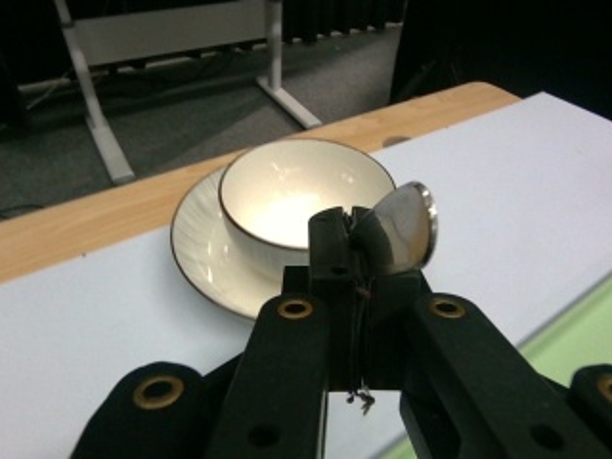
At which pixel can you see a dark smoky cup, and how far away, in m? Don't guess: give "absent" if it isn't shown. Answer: absent
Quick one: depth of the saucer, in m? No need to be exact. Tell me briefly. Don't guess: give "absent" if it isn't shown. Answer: I'd say 0.31m.
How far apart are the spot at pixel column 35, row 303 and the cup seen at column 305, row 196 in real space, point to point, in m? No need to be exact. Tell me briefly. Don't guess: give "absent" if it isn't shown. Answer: My estimate is 0.20m.
